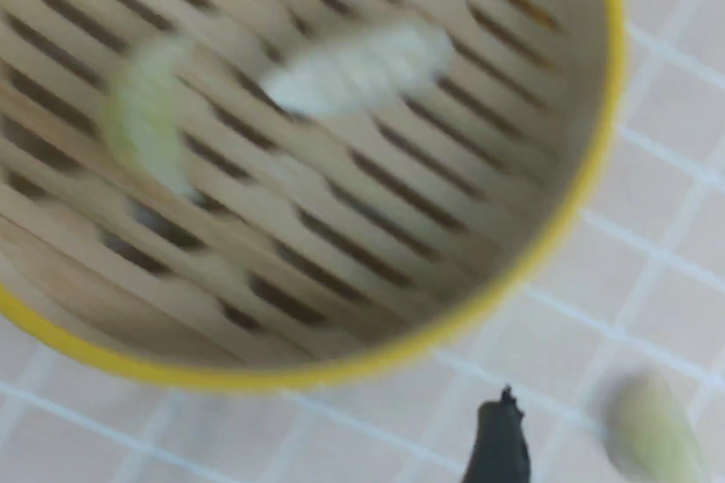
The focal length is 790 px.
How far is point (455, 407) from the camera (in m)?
0.32
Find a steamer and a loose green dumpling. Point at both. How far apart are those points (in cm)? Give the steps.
Steamer: at (253, 377), depth ~ 24.4 cm
Loose green dumpling: at (652, 433), depth ~ 32.4 cm
Gap across the image ~ 15.0 cm
Depth gap = 32.4 - 24.4 = 8.0 cm
Total distance = sqrt(gap across the image**2 + depth gap**2) = sqrt(15.0**2 + 8.0**2) = 17.0 cm
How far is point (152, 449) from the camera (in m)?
0.30
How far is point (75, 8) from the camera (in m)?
0.27
